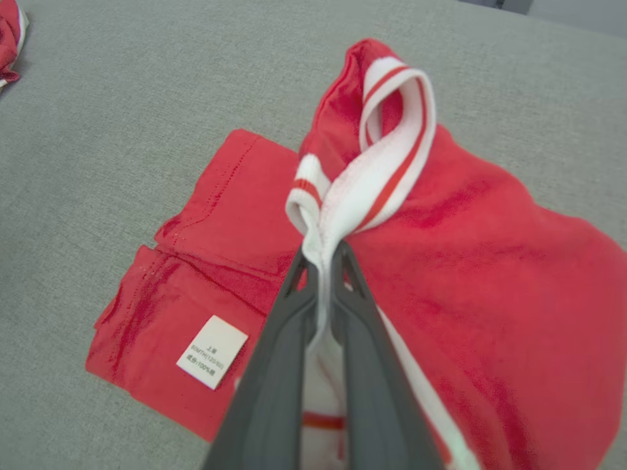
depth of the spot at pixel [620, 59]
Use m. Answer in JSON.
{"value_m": 0.224}
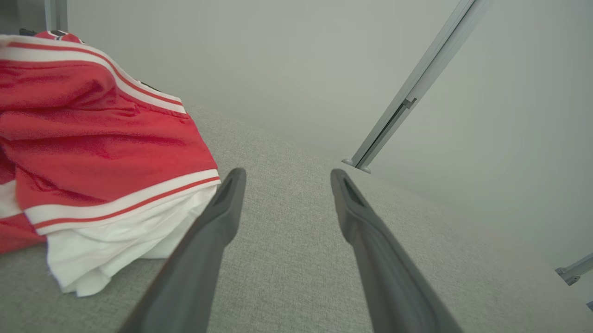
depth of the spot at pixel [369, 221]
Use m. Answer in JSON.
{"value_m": 0.074}
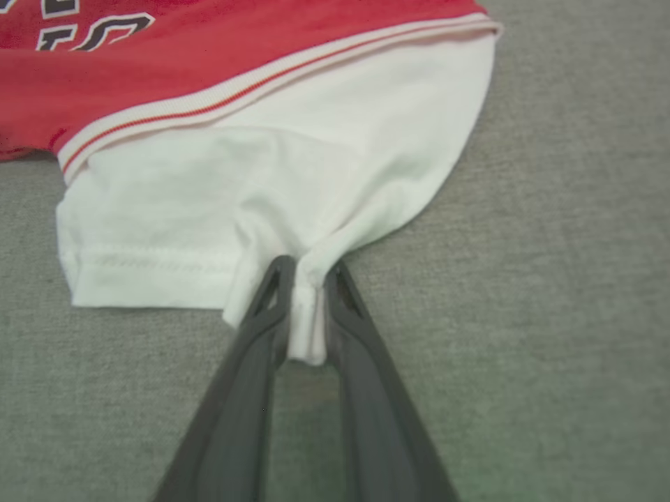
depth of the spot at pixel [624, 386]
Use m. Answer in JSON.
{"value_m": 0.084}
